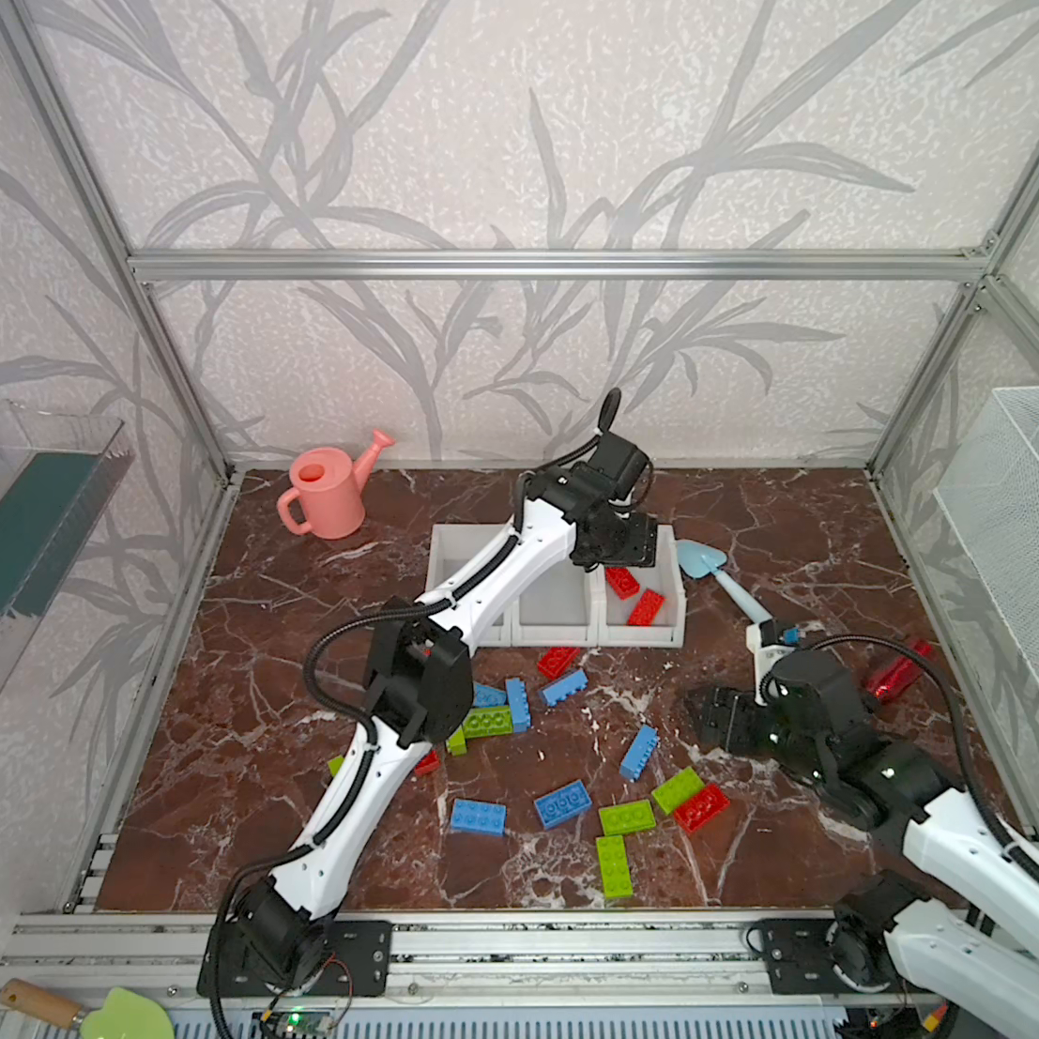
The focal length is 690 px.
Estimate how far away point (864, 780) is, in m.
0.576
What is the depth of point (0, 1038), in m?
0.714
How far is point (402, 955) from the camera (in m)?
0.761
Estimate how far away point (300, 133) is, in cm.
84.9
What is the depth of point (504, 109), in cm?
83.1
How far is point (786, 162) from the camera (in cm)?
87.8
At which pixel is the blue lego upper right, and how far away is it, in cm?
(577, 681), 93.8 cm
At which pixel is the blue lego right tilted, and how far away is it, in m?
(645, 741), 0.879 m
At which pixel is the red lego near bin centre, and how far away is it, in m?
(556, 663), 0.960 m
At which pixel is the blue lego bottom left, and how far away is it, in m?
(467, 816), 0.835 m
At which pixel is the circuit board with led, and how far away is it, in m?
(268, 1030), 0.724 m
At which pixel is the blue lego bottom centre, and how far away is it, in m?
(556, 807), 0.837 m
